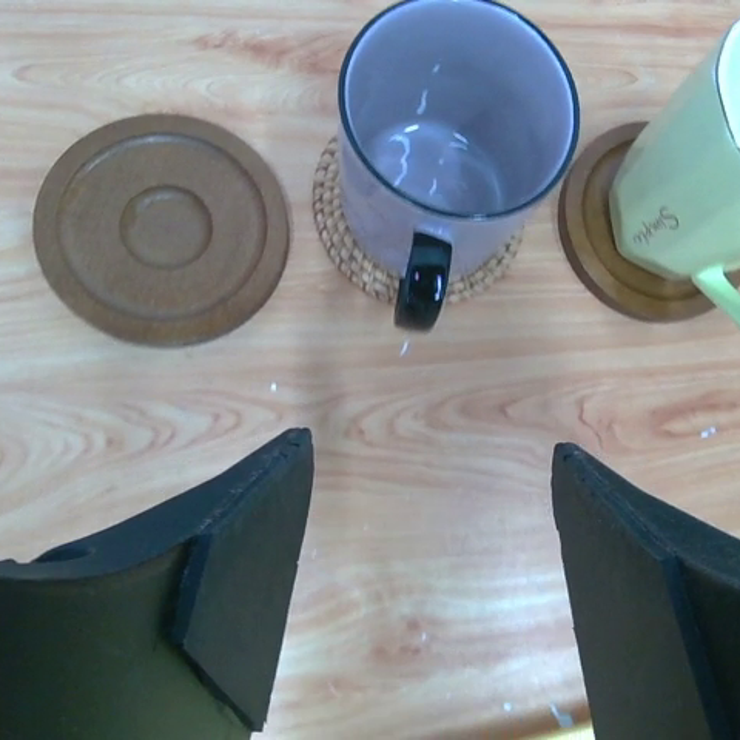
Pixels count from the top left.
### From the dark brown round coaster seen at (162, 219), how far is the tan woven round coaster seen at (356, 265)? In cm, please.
about 9.1 centimeters

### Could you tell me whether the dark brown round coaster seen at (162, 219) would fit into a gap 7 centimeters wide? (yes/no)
no

